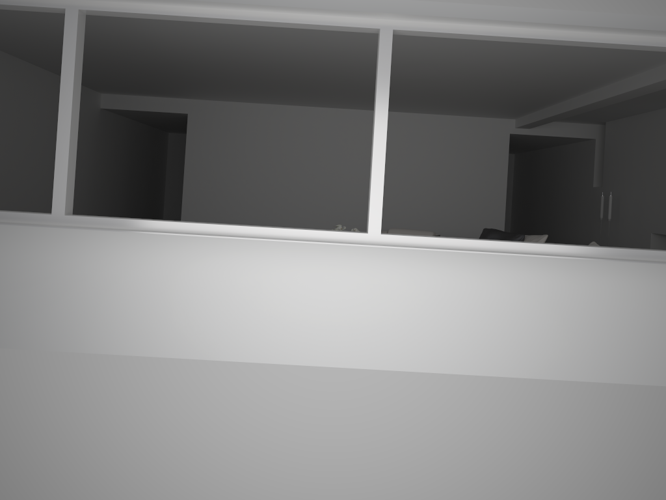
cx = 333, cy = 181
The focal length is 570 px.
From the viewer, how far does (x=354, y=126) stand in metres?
9.24

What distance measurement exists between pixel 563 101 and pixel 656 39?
391 centimetres

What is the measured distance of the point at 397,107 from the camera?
8.72m

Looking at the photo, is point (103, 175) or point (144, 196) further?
point (144, 196)

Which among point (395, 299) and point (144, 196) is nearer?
point (395, 299)

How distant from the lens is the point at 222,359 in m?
3.83

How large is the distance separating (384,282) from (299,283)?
573 millimetres

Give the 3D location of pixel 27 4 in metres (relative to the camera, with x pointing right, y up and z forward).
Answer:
(-1.88, 1.09, 3.53)

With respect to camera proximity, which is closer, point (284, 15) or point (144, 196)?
point (284, 15)

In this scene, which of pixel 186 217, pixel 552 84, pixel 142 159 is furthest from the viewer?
pixel 142 159

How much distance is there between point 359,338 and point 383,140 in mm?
1346

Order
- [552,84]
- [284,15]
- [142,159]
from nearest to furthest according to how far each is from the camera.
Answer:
1. [284,15]
2. [552,84]
3. [142,159]

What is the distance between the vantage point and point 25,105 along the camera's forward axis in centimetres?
694

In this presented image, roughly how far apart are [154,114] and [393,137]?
400cm

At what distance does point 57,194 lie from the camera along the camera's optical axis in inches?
138

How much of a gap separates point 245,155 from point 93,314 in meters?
5.55

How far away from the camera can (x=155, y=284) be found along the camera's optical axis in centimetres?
383

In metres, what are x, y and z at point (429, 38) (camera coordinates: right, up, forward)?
(0.81, 1.19, 4.81)

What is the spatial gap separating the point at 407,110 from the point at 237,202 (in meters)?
3.08

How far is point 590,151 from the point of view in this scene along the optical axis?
31.0 feet

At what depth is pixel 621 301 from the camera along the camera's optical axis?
387 cm

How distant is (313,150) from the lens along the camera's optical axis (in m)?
9.23

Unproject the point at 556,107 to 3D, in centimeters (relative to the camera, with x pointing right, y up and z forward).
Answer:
(297, 99, 762)
